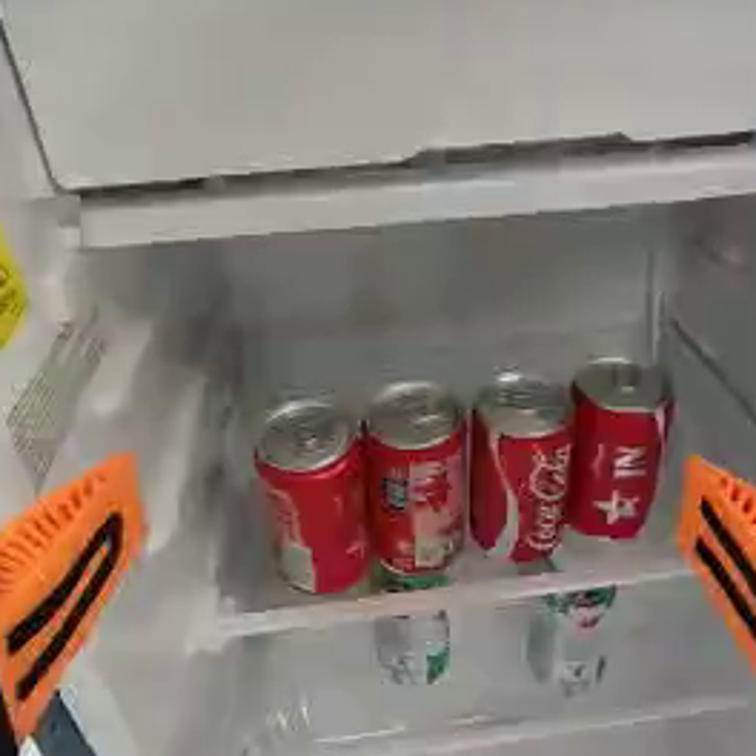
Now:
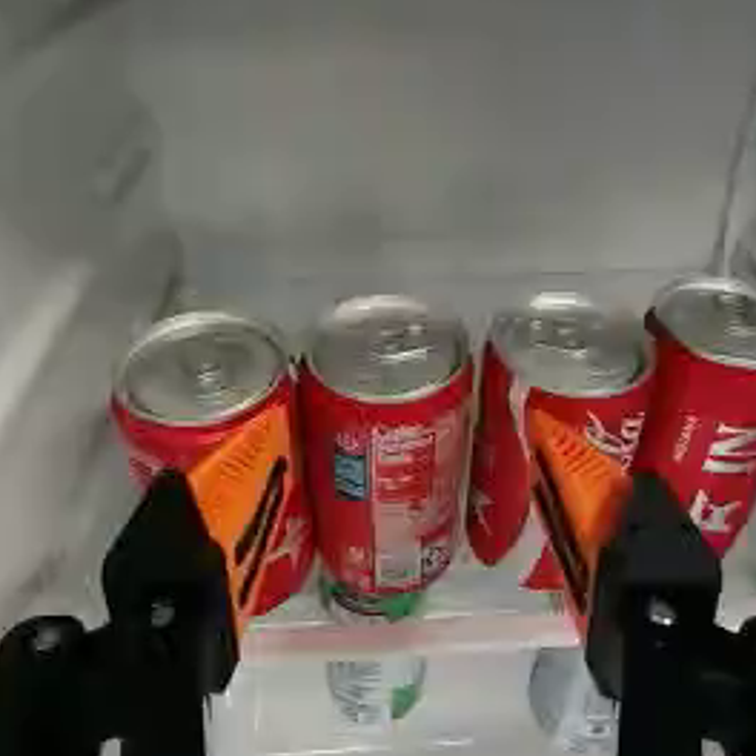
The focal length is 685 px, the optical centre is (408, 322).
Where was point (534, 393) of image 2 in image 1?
[502, 438]
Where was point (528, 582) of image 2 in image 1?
[511, 557]
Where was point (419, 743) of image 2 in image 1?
[449, 696]
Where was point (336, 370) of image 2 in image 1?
[384, 430]
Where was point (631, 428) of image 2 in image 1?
[563, 453]
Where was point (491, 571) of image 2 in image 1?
[487, 551]
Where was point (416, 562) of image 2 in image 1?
[440, 548]
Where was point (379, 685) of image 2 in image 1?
[417, 650]
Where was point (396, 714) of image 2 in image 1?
[431, 674]
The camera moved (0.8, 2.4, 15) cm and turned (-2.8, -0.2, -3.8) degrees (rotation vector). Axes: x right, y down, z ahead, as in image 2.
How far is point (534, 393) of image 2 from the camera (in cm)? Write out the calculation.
In image 1: (502, 438)
Lens distortion: small
Without the rotation = (502, 438) rotated by (2.8, 0.2, 3.8) degrees = (497, 410)
Disparity in x = 497 - 534 = -37 px
Pixels from centre = 497 - 408 = 89 px
Depth = (focal length * move right - pixels from centre * move ahead) / disparity = (685 * 0.8 - 89 * 15) / (-37) = (548 - 1335) / (-37) = -787 / (-37) = 21.3 cm
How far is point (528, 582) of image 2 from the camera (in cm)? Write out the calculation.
In image 1: (511, 557)
Lens distortion: small
Without the rotation = (511, 557) rotated by (2.8, 0.2, 3.8) degrees = (497, 527)
Disparity in y = 527 - 582 = -55 px
Pixels from centre = 527 - 322 = 205 px
Depth = (focal length * move down - pixels from centre * move ahead) / disparity = (685 * 2.4 - 205 * 15) / (-55) = (1644 - 3075) / (-55) = -1431 / (-55) = 26.0 cm
